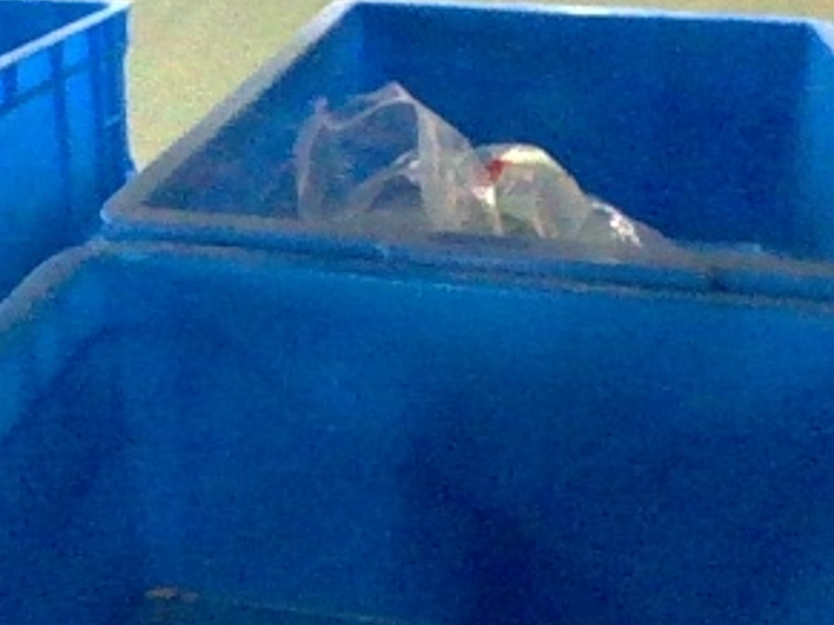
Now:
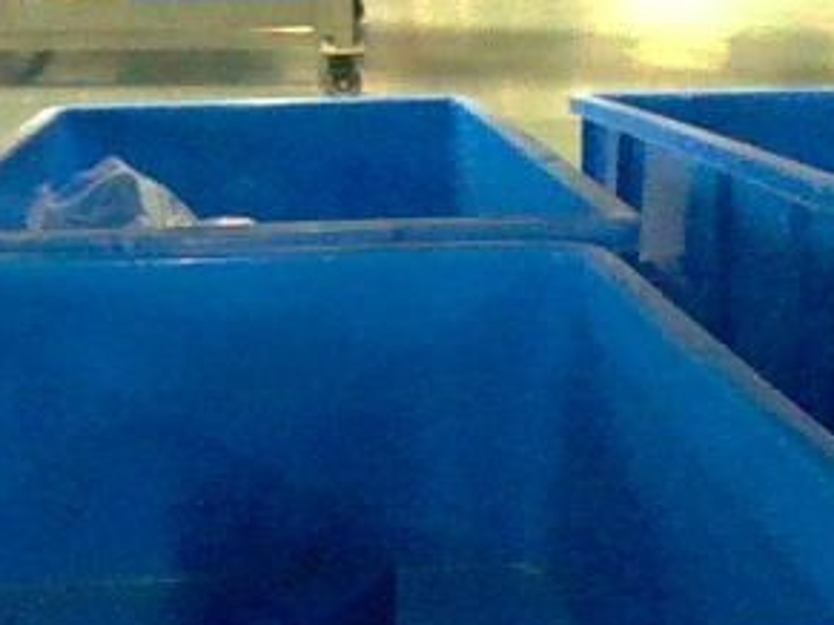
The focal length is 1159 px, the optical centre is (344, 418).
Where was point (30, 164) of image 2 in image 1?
[310, 73]
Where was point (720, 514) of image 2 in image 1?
out of view
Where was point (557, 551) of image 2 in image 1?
out of view
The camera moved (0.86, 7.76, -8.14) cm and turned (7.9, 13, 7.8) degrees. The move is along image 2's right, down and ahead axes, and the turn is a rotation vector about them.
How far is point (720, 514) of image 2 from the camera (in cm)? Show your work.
Same point in image 1: out of view, so can't triangulate
Estimated depth ≈ 34.0 cm
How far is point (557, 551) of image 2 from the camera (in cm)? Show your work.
Same point in image 1: out of view, so can't triangulate
Estimated depth ≈ 51.0 cm
